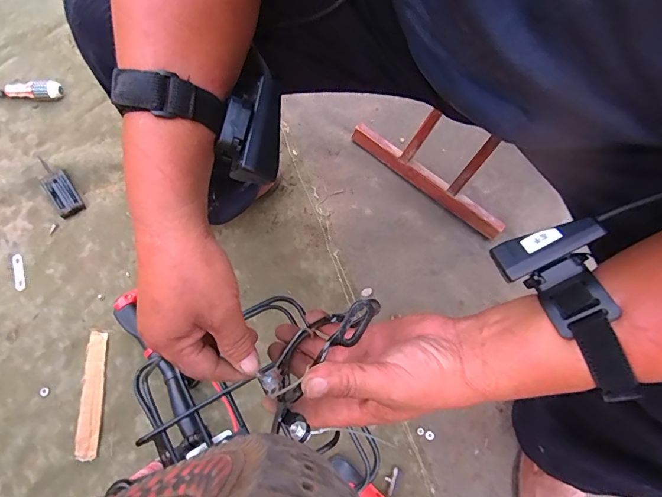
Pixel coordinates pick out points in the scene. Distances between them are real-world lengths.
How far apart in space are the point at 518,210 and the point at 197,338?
2.165 feet

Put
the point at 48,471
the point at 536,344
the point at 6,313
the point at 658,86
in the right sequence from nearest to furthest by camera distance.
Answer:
the point at 658,86
the point at 536,344
the point at 48,471
the point at 6,313

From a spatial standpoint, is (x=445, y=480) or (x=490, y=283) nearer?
(x=445, y=480)

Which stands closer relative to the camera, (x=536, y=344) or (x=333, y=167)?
(x=536, y=344)

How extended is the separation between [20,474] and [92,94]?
27.24 inches

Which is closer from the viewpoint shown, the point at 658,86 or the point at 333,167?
the point at 658,86

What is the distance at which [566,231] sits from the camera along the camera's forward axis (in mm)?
306

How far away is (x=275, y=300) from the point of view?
558 millimetres

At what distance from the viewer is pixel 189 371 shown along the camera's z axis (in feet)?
0.93

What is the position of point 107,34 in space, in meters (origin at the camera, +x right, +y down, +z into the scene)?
(-0.170, -0.162, 0.301)

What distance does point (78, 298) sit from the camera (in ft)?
2.31

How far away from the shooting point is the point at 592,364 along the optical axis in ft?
0.90

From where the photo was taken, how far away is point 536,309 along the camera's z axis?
294mm

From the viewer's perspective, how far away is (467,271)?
2.483 ft

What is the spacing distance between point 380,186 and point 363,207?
0.181ft

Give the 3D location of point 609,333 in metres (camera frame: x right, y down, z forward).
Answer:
(0.169, 0.052, 0.266)

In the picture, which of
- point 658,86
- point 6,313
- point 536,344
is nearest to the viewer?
point 658,86

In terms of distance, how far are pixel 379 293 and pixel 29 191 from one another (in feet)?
2.21

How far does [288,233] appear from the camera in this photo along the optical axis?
0.75m

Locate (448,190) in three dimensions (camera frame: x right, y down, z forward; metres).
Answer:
(0.204, -0.101, 0.741)

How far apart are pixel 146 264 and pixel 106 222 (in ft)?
1.87

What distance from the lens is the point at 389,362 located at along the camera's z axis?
284mm

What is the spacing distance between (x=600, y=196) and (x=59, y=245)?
809mm
